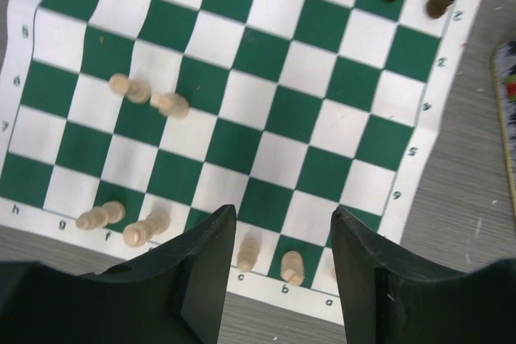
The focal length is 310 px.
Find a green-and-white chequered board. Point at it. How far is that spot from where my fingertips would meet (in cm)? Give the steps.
Where the fingertips would meet: at (280, 213), depth ≈ 14.9 cm
Green-and-white chequered board: at (312, 79), depth ≈ 23.8 cm
Ahead = object depth - fingertip depth = 23.8 - 14.9 = 8.9 cm
Right of the fingertips ≈ 2.3 cm
Down from the fingertips ≈ -9.2 cm
Straight-line distance = √(ahead² + right² + down²) = √(8.9² + 2.3² + (-9.2)²) = 13.0 cm
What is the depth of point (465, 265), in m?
0.253
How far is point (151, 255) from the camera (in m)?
0.086
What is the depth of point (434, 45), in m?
0.239
